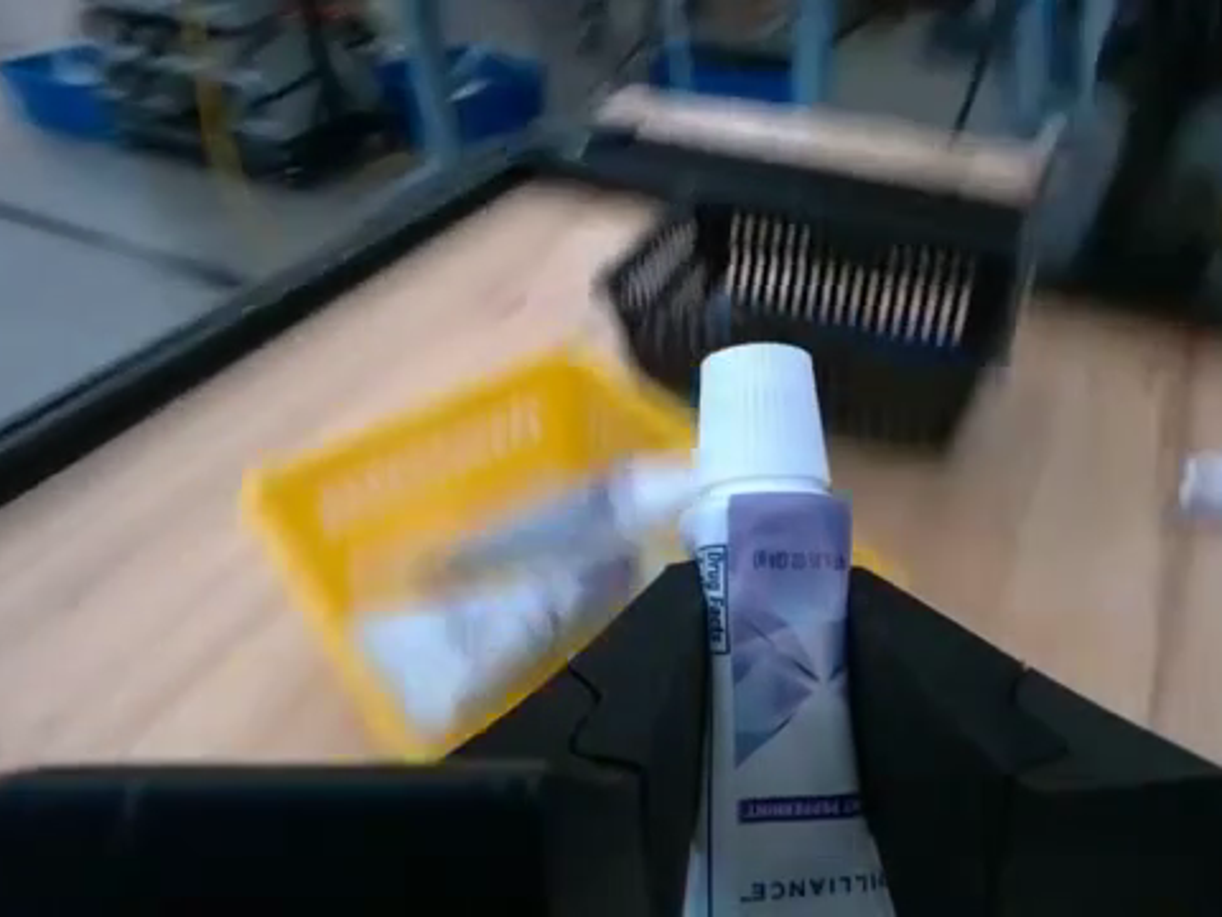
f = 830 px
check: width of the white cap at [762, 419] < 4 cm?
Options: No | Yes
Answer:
Yes
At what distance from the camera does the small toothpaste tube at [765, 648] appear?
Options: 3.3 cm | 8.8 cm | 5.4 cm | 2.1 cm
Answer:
8.8 cm
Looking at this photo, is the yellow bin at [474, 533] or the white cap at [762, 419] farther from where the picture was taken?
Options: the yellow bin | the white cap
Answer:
the yellow bin
